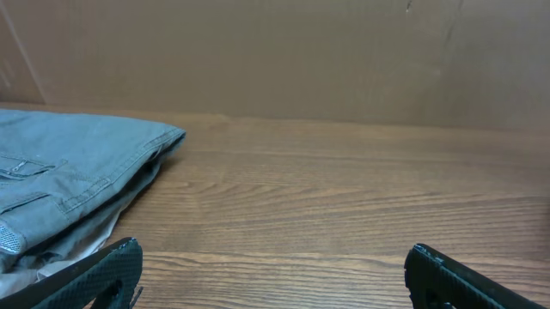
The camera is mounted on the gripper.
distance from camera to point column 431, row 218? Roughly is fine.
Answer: Approximately 37 cm.
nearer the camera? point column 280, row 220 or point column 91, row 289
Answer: Point column 91, row 289.
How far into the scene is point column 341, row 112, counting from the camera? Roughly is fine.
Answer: Approximately 62 cm.
